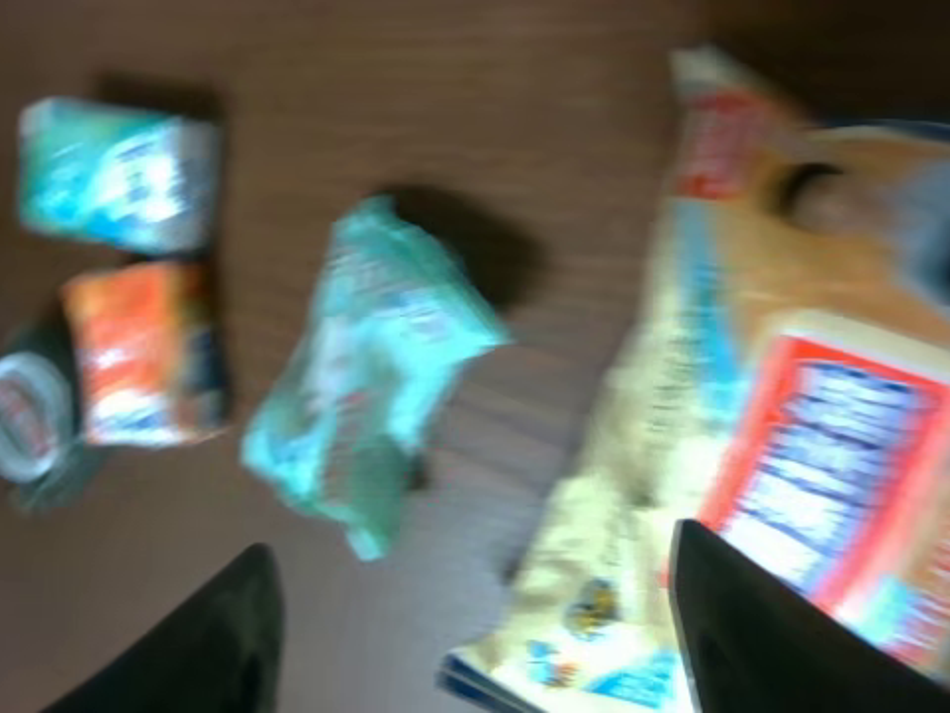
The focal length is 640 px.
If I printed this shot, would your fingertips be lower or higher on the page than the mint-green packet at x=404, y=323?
Lower

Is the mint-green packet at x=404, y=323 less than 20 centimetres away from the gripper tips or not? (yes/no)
Yes

